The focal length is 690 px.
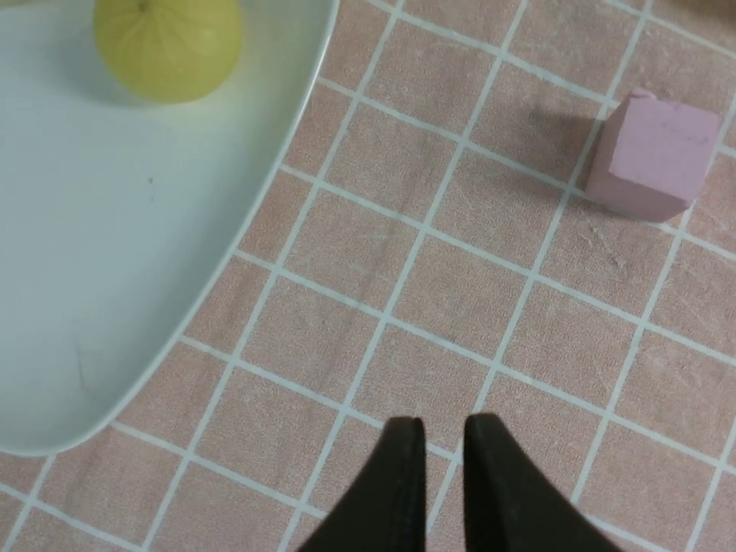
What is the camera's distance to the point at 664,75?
291 mm

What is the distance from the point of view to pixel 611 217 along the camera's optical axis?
285 mm

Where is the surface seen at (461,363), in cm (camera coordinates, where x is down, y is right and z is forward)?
(3.5, 3.8, 27.9)

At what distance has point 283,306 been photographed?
0.937 feet

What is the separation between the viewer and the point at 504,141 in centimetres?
29.2

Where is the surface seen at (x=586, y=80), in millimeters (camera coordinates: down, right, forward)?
(-83, 93, 294)

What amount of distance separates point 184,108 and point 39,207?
0.070m

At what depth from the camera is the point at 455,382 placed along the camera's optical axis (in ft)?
0.911

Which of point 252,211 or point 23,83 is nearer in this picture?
point 252,211

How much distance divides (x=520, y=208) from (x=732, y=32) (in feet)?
0.397

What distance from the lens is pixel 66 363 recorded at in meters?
0.277

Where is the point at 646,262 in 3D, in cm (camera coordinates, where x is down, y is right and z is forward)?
(-0.6, 11.5, 28.1)

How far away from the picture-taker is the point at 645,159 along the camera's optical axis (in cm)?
25.2

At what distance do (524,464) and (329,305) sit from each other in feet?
0.638

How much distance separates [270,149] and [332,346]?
0.082 meters

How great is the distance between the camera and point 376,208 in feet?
0.951

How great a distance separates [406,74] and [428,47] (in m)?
0.015

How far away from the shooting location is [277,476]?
10.86 inches

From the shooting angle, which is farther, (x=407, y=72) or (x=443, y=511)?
(x=407, y=72)

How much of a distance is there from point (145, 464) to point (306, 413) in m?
0.066
